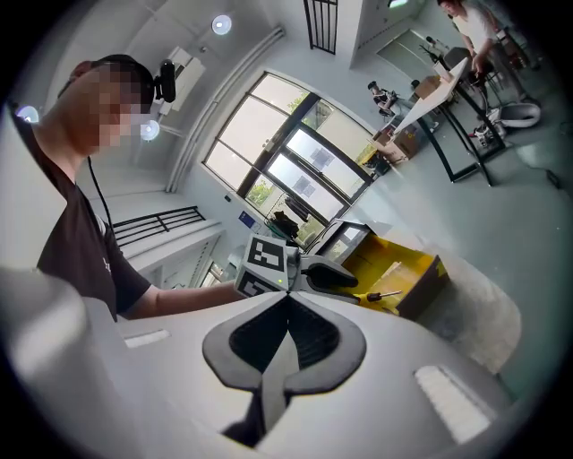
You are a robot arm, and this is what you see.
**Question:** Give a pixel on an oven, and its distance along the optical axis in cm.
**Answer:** I can't spot any oven.

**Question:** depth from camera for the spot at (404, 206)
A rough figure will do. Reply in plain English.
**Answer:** It's roughly 139 cm from the lens.

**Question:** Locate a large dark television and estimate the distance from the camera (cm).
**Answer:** I can't see the large dark television here.

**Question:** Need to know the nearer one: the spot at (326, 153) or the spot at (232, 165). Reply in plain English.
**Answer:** The spot at (326, 153) is closest.

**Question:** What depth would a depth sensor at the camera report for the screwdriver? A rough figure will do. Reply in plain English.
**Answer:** Looks like 18 cm.

